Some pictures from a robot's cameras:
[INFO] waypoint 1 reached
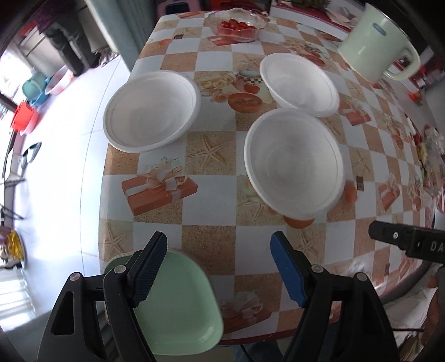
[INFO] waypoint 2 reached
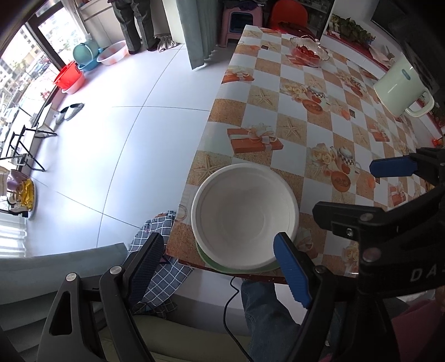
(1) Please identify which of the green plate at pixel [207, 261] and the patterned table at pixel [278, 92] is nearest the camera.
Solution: the green plate
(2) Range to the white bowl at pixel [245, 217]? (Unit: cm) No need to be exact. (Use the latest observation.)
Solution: 24 centimeters
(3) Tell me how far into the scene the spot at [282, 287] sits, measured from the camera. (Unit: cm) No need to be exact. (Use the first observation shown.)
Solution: 20 centimeters
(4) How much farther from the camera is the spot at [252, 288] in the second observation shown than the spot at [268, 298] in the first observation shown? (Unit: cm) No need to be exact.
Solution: 38 centimeters
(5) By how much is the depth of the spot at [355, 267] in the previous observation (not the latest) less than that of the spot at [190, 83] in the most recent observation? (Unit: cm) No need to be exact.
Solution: 85 centimeters
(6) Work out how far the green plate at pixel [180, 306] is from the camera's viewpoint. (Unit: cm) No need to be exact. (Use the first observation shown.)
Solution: 18 centimeters
